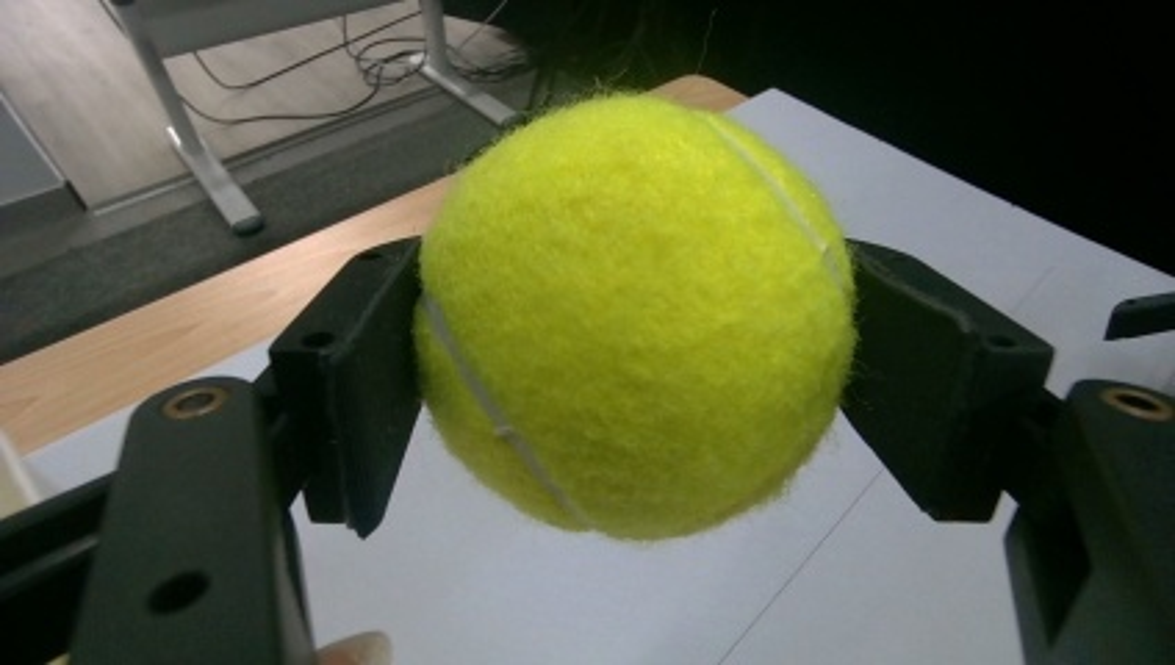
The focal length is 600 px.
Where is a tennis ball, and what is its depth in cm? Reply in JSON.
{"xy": [633, 325], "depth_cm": 8.0}
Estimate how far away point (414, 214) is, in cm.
48.6
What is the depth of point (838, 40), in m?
1.237
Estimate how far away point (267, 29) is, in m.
1.526
